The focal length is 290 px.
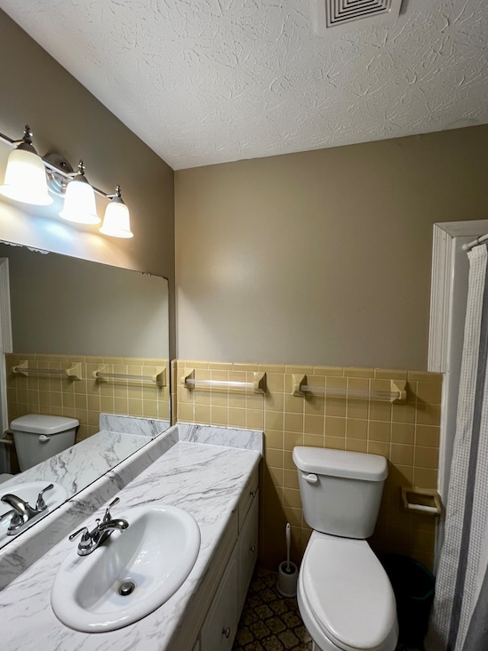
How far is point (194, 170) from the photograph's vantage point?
1757mm

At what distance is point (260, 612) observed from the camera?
4.72 feet

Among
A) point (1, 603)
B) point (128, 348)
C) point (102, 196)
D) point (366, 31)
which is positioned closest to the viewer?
point (1, 603)

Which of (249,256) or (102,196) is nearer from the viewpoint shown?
(102,196)

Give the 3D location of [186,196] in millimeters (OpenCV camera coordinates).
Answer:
(-351, -766, 1771)

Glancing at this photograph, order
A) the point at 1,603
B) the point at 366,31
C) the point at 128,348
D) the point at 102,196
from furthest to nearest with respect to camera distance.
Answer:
the point at 128,348
the point at 102,196
the point at 366,31
the point at 1,603

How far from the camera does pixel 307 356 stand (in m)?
1.61

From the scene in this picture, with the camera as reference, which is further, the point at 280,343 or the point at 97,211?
the point at 280,343

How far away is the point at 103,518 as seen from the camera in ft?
3.33

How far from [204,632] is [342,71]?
1956mm

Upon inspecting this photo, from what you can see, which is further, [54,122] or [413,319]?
[413,319]

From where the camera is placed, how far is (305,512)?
148cm

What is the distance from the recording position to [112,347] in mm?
1385

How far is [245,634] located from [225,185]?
231 centimetres

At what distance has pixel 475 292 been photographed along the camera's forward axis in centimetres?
126

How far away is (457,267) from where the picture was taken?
4.65 ft

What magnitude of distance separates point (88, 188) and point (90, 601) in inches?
51.3

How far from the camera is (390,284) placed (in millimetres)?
1515

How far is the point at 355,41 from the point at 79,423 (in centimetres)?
170

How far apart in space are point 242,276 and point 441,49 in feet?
3.72

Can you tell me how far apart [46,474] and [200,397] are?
0.86 meters

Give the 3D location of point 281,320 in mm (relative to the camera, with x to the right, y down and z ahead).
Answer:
(206, -22, 1644)

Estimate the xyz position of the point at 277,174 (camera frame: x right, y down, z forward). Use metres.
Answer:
(0.18, -0.82, 1.65)
